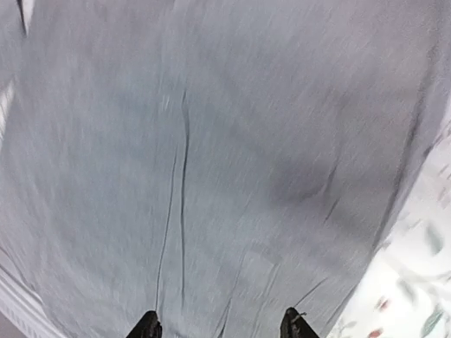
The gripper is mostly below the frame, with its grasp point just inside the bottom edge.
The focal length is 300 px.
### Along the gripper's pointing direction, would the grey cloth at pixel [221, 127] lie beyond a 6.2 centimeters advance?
yes

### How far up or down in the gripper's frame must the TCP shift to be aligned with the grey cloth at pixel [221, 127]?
up by 3.5 centimeters

